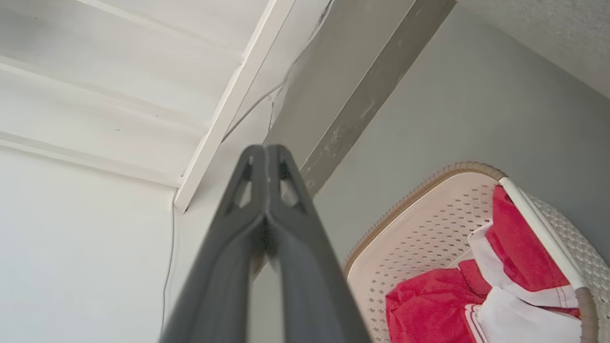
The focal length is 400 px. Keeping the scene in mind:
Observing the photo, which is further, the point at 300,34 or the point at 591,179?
the point at 300,34

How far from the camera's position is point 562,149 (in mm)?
491

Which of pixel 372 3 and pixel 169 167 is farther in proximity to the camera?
pixel 169 167

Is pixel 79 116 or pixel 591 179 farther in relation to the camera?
pixel 79 116

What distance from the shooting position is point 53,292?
34.71 inches

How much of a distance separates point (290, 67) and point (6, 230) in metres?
0.81

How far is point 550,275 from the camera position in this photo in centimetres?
41.3

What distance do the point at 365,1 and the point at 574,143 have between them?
489 mm

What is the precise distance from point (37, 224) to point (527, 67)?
1009 mm

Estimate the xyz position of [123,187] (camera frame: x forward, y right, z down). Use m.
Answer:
(0.969, -0.462, 0.044)

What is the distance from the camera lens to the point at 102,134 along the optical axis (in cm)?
94.3

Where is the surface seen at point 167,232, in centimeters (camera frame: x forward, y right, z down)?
(102.7, -36.1, 16.3)

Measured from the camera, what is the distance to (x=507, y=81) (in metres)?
0.57

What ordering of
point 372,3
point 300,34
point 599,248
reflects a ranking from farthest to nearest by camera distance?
point 300,34 → point 372,3 → point 599,248

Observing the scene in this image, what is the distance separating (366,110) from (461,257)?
13.72 inches

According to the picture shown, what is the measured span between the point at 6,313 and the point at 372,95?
0.92 metres

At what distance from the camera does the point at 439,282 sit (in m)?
0.51

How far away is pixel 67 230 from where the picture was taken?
90.0cm

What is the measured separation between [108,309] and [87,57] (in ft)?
2.10

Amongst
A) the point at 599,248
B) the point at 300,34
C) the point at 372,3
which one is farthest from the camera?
the point at 300,34

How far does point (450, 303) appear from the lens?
1.602 ft

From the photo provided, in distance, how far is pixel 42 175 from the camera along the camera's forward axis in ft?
2.85

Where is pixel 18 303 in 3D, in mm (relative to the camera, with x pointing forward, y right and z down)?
(842, -645, 303)
